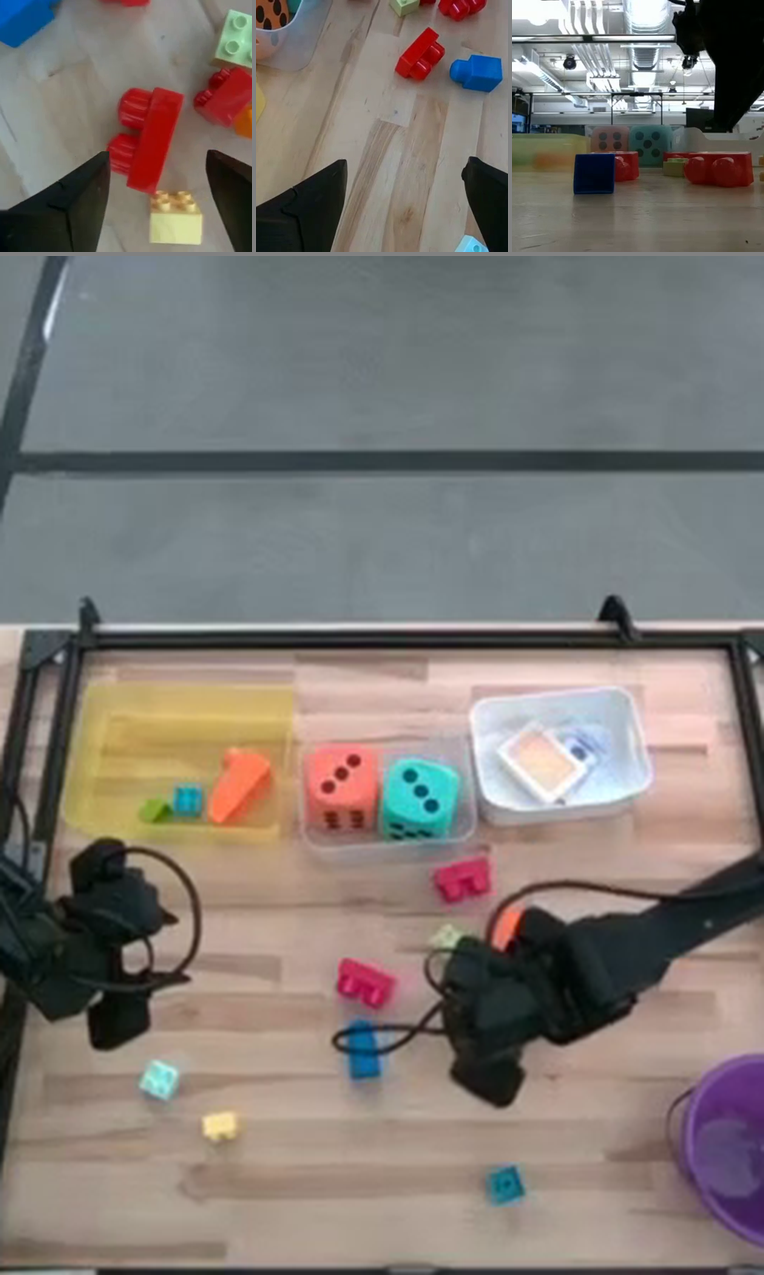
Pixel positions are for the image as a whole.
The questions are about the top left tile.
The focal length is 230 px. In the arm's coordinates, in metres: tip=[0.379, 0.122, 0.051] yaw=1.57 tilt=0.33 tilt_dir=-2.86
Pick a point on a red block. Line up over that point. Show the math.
Red block: pixel (146, 140)
Where the gripper would land: (164, 153)
Error right in the image ≈ -0.010 m
Error up in the image ≈ 0.007 m
Image right, in the arm's axes = (cos(yaw), sin(yaw)) = (cos(1.57), sin(1.57)) = (0.001, 1.000)
Image up, in the arm's axes = (-sin(yaw), cos(yaw)) = (-1.000, 0.001)
Move = error right * image right + error up * image up = -0.010 * (0.001, 1.000) + 0.007 * (-1.000, 0.001) = (-0.007, -0.010) m
Goal = tip + move = (0.379, 0.122) + (-0.007, -0.010) = (0.372, 0.112) m
Length of the move = sqrt((-0.007)^2 + (-0.010)^2) = 0.012 m
Lined up before the move (within 0.02 m)? 0.012 < 0.02, so yes
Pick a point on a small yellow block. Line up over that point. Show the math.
Small yellow block: pixel (176, 217)
Where the gripper would land: (164, 153)
Error right in the image ≈ 0.008 m
Error up in the image ≈ -0.039 m
Image right, in the arm's axes = (cos(yaw), sin(yaw)) = (cos(1.57), sin(1.57)) = (0.001, 1.000)
Image up, in the arm's axes = (-sin(yaw), cos(yaw)) = (-1.000, 0.001)
Move = error right * image right + error up * image up = 0.008 * (0.001, 1.000) + (-0.039) * (-1.000, 0.001) = (0.039, 0.008) m
Goal = tip + move = (0.379, 0.122) + (0.039, 0.008) = (0.418, 0.130) m
Length of the move = sqrt(0.039^2 + 0.008^2) = 0.040 m
Lined up before the move (within 0.02 m)? 0.040 >= 0.02, so no
